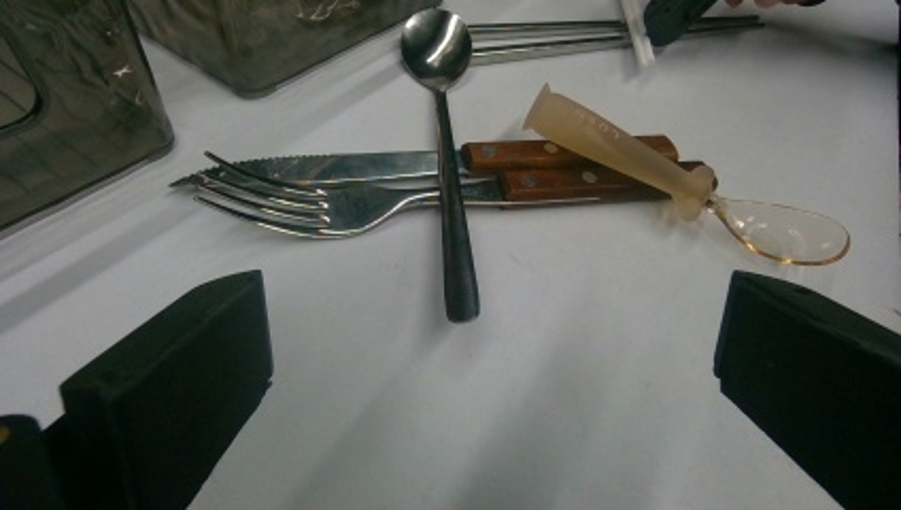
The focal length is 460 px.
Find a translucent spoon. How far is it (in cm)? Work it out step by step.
Position in the image: (800, 239)
Edges: (529, 112), (841, 258)
Apparent span = √((841 − 529)² + (258 − 112)²) = 344 px
Physical span ≈ 12.7 cm
Distance from the camera = focal length × physical span ÷ apparent span = 460 × 12.7 ÷ 344 = 17.0 cm
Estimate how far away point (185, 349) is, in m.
0.061
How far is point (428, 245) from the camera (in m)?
0.167
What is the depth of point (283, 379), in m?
0.131
